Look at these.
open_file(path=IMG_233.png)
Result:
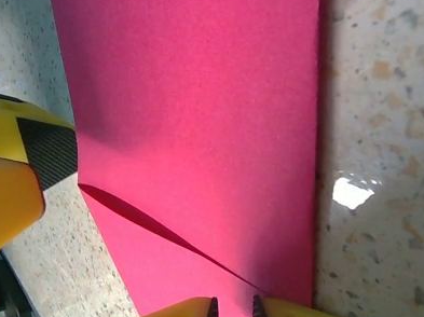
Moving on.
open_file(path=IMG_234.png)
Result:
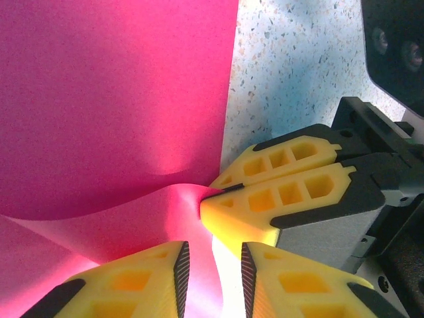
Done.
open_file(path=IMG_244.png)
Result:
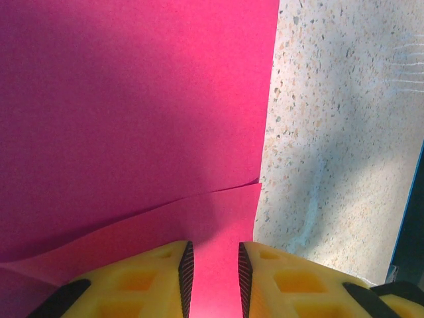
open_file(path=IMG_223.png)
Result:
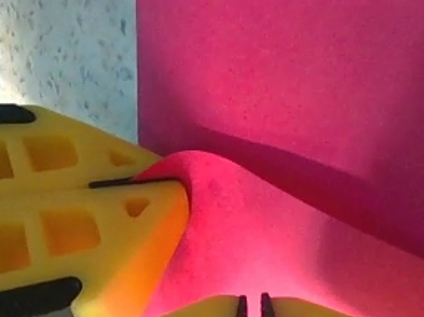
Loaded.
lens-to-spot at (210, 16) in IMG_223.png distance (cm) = 11.5
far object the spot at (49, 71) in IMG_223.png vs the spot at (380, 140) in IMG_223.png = spot at (49, 71) in IMG_223.png
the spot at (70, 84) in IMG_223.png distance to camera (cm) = 16.7
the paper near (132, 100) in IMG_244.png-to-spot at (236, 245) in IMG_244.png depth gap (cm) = 4.7
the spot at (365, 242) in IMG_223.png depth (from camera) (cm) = 10.1
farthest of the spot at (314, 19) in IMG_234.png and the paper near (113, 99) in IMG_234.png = spot at (314, 19) in IMG_234.png
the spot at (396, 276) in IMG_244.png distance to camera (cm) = 52.1
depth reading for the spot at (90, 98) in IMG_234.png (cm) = 8.4
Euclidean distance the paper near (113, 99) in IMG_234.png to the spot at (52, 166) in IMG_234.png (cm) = 2.9
